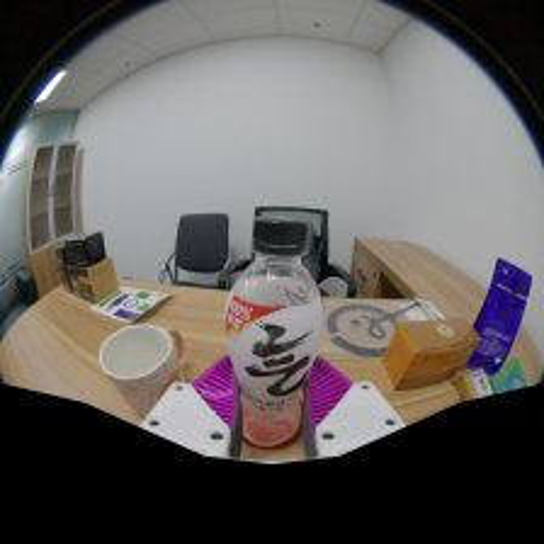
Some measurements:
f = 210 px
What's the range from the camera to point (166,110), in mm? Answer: Roughly 1211 mm
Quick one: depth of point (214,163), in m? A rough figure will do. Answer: Roughly 1.38 m
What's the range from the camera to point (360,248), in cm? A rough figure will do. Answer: Roughly 104 cm
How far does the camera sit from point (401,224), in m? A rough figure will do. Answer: Roughly 1.37 m
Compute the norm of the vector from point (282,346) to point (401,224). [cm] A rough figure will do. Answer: Roughly 166 cm
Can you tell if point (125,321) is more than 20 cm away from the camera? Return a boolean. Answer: True
